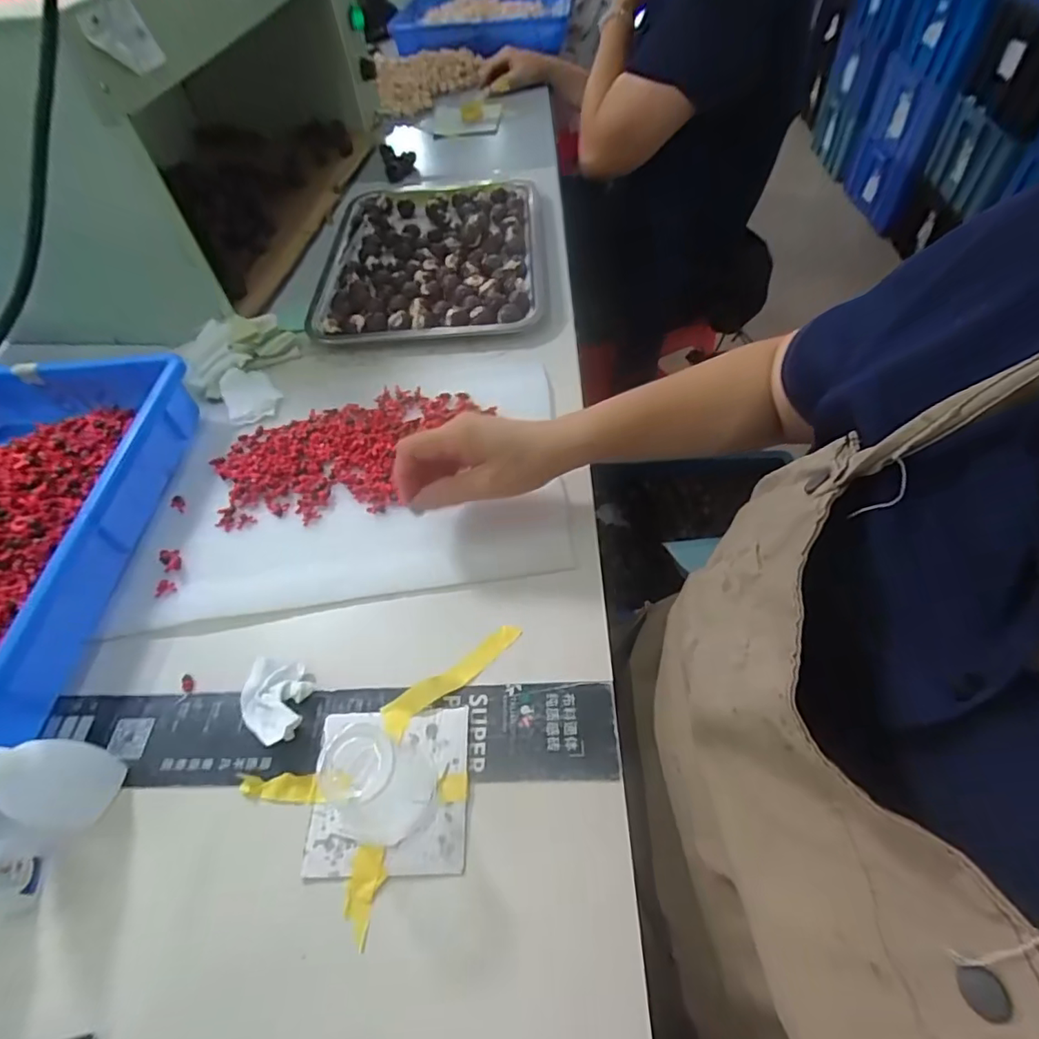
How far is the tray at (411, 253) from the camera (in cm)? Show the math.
Endpoints: (309, 309), (546, 293)
Real size ≈ 28.8 cm
Apparent size = √((546 - 309)² + (309 - 293)²) = 238 px
Focal length ≈ 550 px
Depth = focal length × real size / apparent size = 550 × 28.8 / 238 = 66.6 cm
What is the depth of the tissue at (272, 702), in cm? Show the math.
Endpoints: (299, 663), (265, 746)
Real size ≈ 5.9 cm
Apparent size = √((299 - 265)² + (746 - 663)²) = 90 px
Depth = focal length × real size / apparent size = 550 × 5.9 / 90 = 36.1 cm
